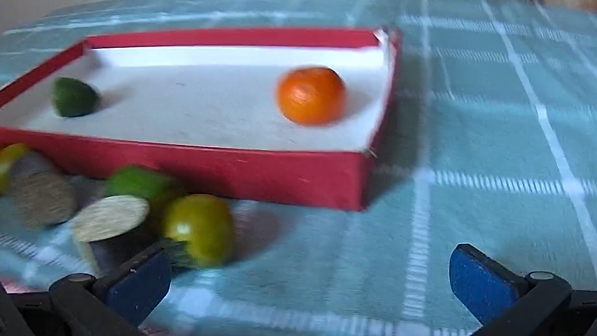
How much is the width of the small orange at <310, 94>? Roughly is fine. 0.04 m
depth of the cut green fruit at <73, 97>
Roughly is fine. 0.30 m
